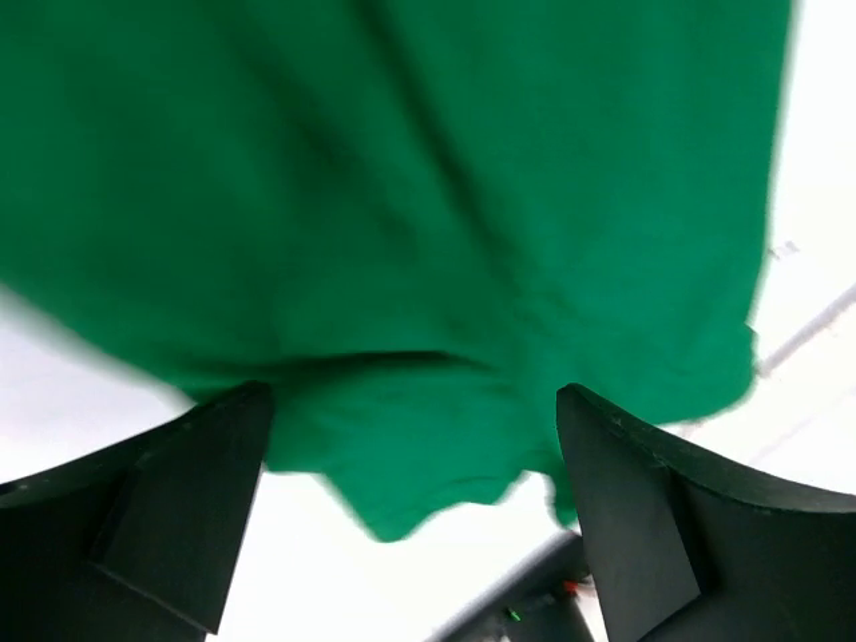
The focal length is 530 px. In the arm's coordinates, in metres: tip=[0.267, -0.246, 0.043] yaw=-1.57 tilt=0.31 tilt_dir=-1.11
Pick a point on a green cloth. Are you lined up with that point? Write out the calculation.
Green cloth: at (420, 214)
Spot straight below the gripper: (394, 335)
Gap right in the image ~ 0.009 m
Gap up in the image ~ 0.042 m
Image right, in the arm's axes = (cos(yaw), sin(yaw)) = (cos(-1.57), sin(-1.57)) = (0.001, -1.000)
Image up, in the arm's axes = (-sin(yaw), cos(yaw)) = (1.000, 0.001)
Move = gap right * image right + gap up * image up = 0.009 * (0.001, -1.000) + 0.042 * (1.000, 0.001) = (0.042, -0.009) m
Target = tip + move = (0.267, -0.246) + (0.042, -0.009) = (0.309, -0.255) m
Distance to move = sqrt(0.042**2 + (-0.009)**2) = 0.043 m
Lined up (within 0.02 m)? 0.043 >= 0.02, so no
